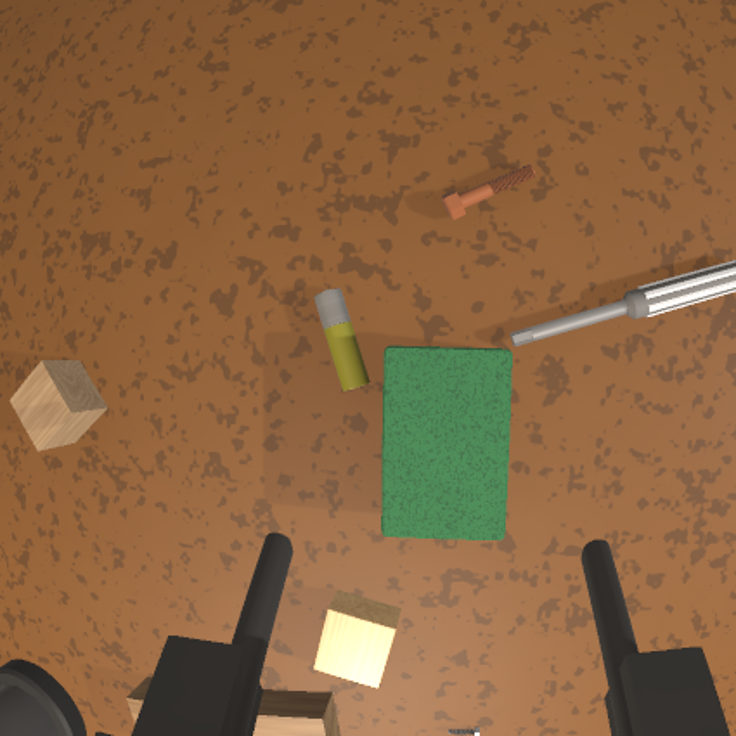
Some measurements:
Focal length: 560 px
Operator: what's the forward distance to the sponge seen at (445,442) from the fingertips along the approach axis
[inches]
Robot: That'd be 4.1 inches.
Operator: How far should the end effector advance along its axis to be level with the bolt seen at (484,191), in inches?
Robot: Roughly 7.3 inches.
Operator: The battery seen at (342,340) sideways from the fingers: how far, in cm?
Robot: Close to 4.8 centimeters to the left.
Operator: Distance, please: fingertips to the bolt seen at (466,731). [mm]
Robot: I estimate 225 millimeters.
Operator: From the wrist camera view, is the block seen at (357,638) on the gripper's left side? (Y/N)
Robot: Y
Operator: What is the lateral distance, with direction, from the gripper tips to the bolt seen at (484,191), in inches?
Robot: Something like 0.8 inches to the right.
